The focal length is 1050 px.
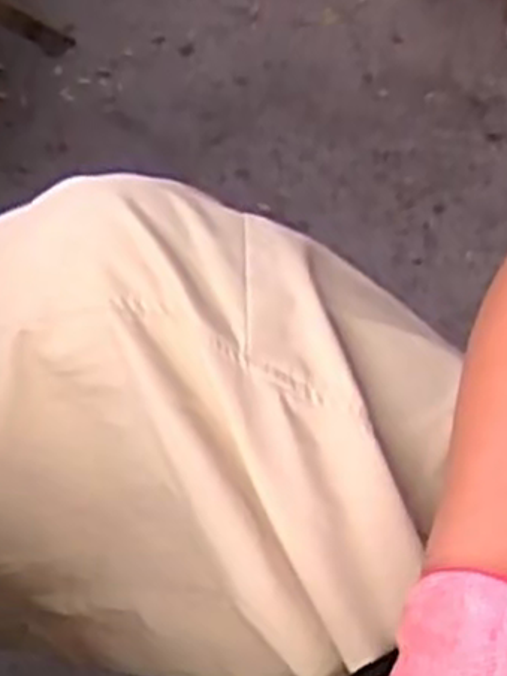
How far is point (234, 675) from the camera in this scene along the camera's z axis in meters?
0.598

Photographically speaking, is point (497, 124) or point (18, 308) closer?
point (18, 308)

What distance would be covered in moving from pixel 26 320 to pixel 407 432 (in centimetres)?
20.6

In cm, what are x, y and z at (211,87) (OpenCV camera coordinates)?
(-5.3, -30.0, 131.7)

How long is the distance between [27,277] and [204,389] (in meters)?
0.119

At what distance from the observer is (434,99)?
1.381 meters

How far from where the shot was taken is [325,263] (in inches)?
21.67

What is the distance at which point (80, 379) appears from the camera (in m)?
0.545

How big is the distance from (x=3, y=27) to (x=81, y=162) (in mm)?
188

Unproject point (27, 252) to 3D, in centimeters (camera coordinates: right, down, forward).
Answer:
(-11.9, -4.4, 55.3)

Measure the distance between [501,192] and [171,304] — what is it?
2.795 feet

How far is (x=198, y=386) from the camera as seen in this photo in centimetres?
50.7

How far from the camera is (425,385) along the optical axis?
0.523 metres

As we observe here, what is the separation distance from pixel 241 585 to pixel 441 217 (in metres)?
0.816

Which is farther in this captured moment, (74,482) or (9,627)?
(9,627)

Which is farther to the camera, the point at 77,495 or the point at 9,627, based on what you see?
the point at 9,627

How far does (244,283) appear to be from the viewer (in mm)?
517

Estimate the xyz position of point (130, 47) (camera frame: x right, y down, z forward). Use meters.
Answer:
(-0.151, -0.350, 1.323)

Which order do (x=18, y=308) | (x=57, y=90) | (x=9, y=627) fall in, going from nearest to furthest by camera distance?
(x=18, y=308) → (x=9, y=627) → (x=57, y=90)

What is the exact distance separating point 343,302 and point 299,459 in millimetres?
87

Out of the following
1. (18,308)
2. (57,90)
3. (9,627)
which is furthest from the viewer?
(57,90)

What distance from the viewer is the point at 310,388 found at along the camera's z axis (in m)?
0.501

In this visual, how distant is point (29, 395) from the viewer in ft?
1.842
